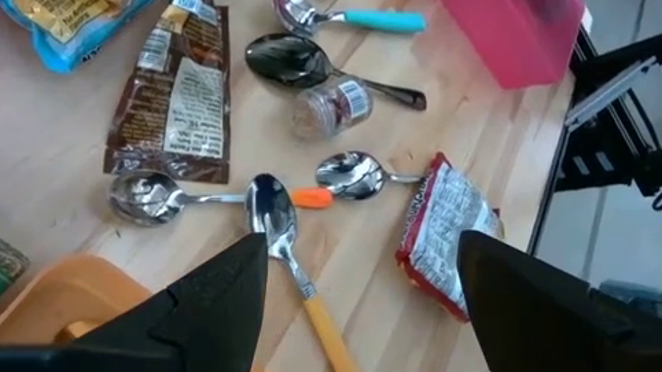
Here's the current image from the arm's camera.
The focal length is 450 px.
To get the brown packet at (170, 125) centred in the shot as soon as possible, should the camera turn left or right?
left
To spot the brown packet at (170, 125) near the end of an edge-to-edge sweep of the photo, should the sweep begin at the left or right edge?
right
